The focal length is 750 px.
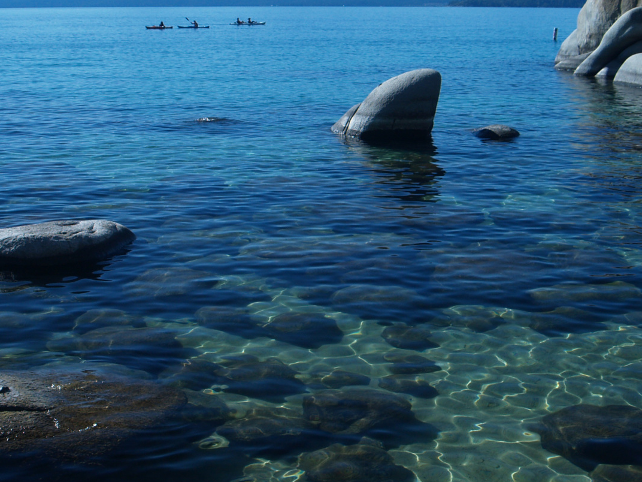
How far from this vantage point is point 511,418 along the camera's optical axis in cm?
764

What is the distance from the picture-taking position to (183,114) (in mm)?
27366

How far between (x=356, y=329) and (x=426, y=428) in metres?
2.28

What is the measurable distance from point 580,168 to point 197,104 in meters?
16.2

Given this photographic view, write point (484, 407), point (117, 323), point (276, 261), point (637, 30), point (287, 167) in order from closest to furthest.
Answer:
1. point (484, 407)
2. point (117, 323)
3. point (276, 261)
4. point (287, 167)
5. point (637, 30)

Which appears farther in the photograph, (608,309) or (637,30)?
(637,30)

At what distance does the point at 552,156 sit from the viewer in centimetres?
2070

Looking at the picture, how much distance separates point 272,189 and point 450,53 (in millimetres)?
48381

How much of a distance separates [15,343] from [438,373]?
194 inches

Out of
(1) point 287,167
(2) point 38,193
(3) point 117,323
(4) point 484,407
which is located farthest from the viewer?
(1) point 287,167

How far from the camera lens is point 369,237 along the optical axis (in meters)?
13.1

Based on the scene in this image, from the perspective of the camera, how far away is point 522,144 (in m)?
22.5

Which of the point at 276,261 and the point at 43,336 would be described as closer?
the point at 43,336

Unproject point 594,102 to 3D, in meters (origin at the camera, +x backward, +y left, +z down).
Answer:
(-31.35, -10.94, -5.59)

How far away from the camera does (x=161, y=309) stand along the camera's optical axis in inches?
386

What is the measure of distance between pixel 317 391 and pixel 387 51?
2291 inches

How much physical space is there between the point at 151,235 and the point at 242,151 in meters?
8.03

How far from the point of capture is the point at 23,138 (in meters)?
22.0

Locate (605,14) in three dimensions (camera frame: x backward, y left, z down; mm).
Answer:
(-41564, -15099, -12128)

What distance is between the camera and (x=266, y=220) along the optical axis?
45.8 ft

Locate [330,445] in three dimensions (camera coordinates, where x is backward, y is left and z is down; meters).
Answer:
(-6.92, -0.08, 1.87)

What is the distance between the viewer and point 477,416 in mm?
7638

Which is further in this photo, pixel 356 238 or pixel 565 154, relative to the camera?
pixel 565 154
